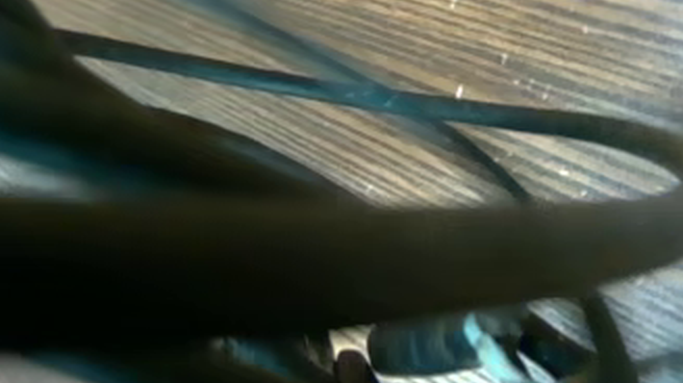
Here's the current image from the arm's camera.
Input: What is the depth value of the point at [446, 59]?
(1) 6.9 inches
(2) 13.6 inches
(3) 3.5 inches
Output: (1) 6.9 inches
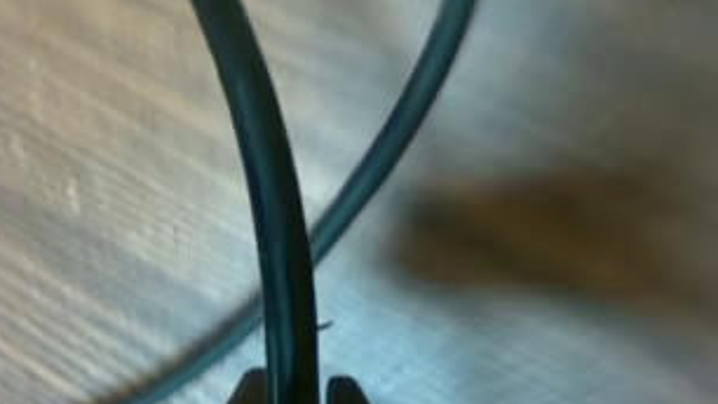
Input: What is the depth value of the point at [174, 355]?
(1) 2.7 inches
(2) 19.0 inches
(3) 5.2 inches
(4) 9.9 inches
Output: (3) 5.2 inches
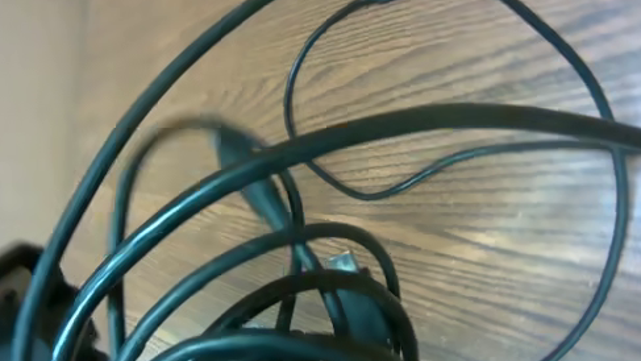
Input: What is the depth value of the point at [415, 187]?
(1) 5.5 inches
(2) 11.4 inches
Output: (2) 11.4 inches
